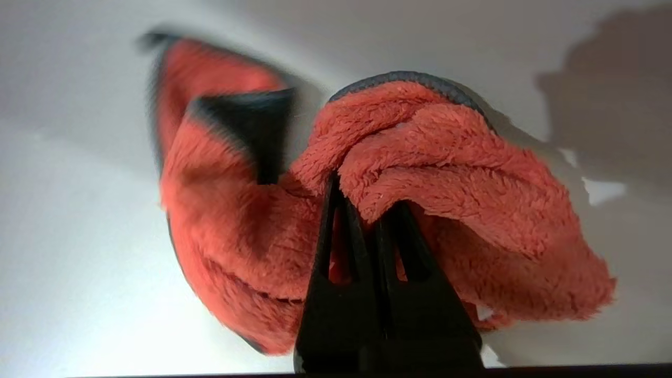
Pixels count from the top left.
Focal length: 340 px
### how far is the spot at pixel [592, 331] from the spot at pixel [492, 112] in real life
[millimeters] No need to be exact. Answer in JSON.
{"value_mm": 116}

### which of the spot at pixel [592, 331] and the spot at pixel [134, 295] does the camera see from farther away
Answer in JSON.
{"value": "spot at pixel [134, 295]"}

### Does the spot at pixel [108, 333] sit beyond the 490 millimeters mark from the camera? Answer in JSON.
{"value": false}

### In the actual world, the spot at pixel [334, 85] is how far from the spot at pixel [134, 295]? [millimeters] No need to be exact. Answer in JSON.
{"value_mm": 169}

